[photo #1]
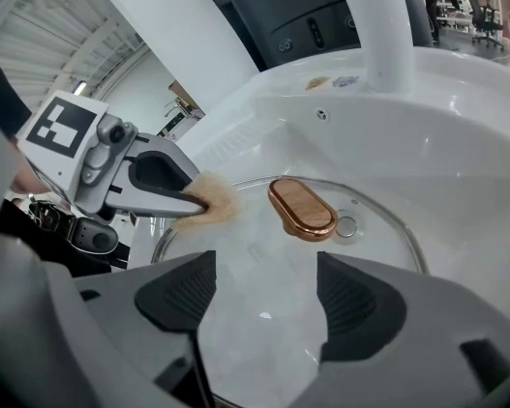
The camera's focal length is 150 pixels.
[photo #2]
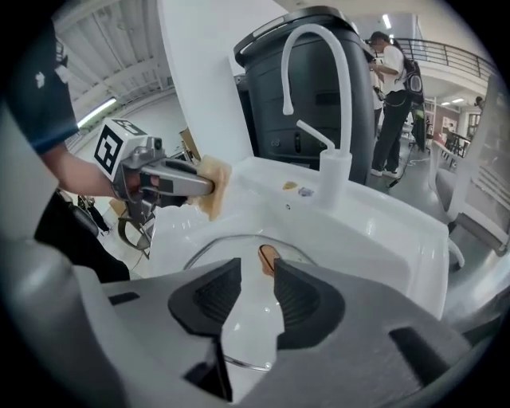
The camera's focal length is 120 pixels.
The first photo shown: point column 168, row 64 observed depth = 35.3 centimetres
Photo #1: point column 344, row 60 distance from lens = 14.0 centimetres
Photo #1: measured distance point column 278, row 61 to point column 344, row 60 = 35.6 centimetres
